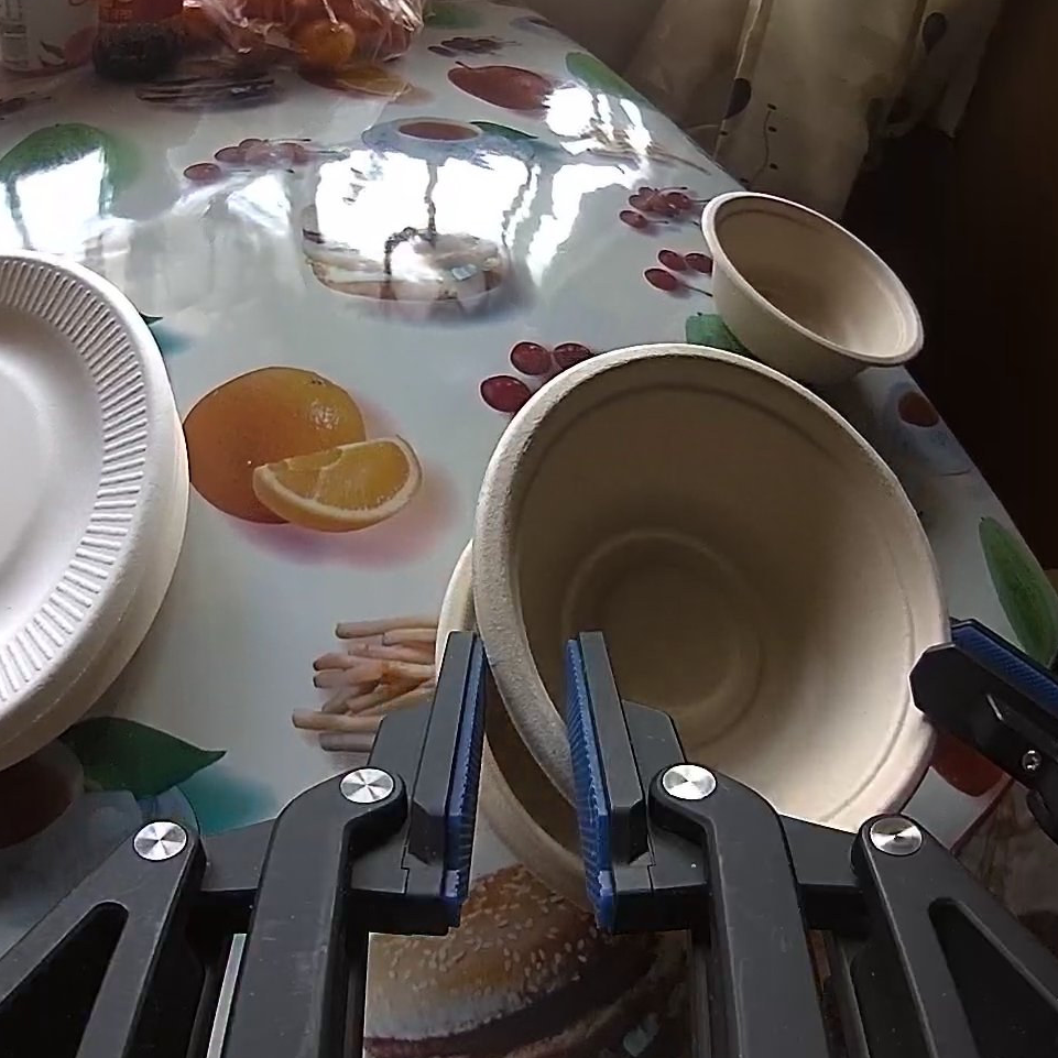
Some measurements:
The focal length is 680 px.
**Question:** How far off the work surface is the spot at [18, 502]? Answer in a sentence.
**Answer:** Its height is 1.9 centimeters.

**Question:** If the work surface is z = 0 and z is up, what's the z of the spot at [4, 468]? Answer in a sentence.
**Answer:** It's 1.9 centimeters up.

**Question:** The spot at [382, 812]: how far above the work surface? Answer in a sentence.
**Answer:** It's 9.9 centimeters up.

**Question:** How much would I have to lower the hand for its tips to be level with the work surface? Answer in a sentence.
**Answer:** The drop is 6.5 centimeters.

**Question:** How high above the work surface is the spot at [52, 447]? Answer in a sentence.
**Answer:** Its height is 2.1 centimeters.

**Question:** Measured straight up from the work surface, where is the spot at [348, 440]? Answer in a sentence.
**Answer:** It's 0.0 centimeters up.

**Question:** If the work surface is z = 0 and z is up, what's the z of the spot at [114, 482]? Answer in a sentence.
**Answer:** Its height is 2.8 centimeters.

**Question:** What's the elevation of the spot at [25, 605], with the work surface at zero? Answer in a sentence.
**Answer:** It's 1.8 centimeters up.

